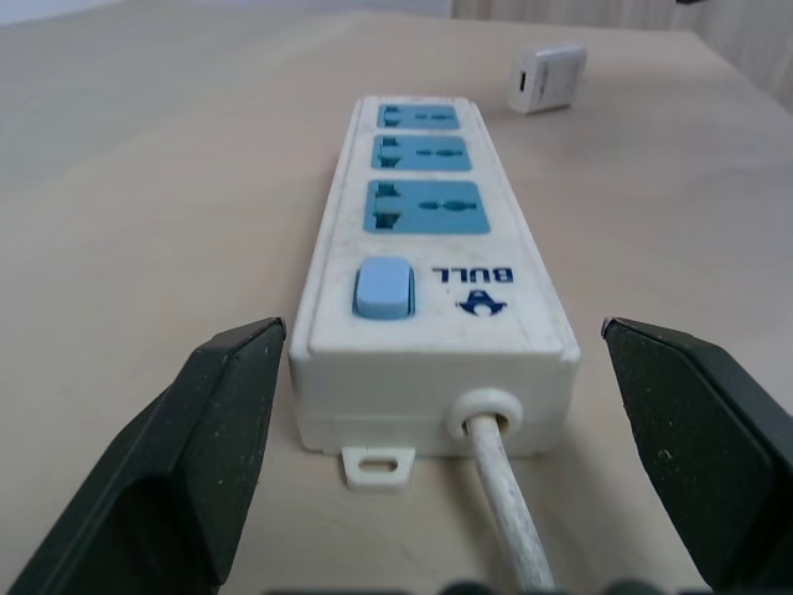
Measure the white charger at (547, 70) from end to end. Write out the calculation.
Physical size: about 3.7 cm
Endpoints: (547, 48), (547, 109)
Size in pixels = 109 - 48 = 61 px
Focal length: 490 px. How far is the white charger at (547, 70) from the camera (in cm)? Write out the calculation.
Depth = focal length * physical size / size in pixels = 490 * 3.7 / 61 = 29.7 cm
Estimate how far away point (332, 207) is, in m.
0.144
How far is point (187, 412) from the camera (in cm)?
6.4
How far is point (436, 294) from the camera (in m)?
0.107
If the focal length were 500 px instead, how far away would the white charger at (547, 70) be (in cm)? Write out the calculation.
Depth = focal length * physical size / size in pixels = 500 * 3.7 / 61 = 30.3 cm
